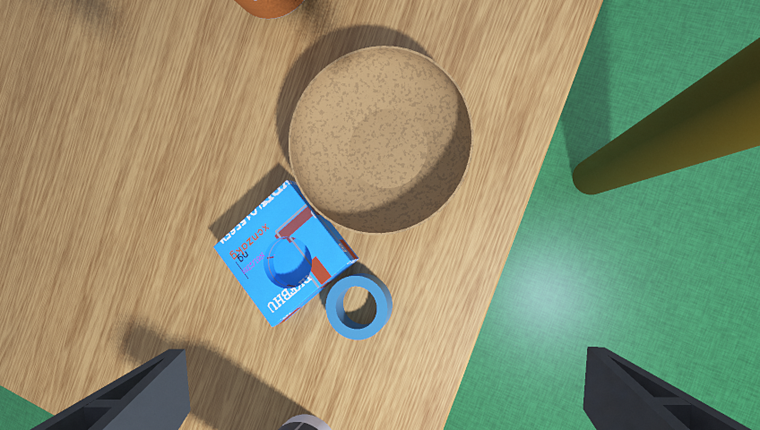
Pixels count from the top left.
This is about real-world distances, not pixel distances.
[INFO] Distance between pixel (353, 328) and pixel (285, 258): 79 millimetres
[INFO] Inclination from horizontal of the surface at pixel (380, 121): 0 deg
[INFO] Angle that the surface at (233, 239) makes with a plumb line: 90 deg
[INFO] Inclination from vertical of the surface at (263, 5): 0 deg
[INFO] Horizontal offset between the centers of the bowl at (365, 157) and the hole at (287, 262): 114 millimetres
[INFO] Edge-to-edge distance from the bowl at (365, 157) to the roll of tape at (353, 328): 35 millimetres
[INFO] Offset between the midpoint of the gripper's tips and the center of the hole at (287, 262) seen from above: 123 millimetres
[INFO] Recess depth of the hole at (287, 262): 17 millimetres
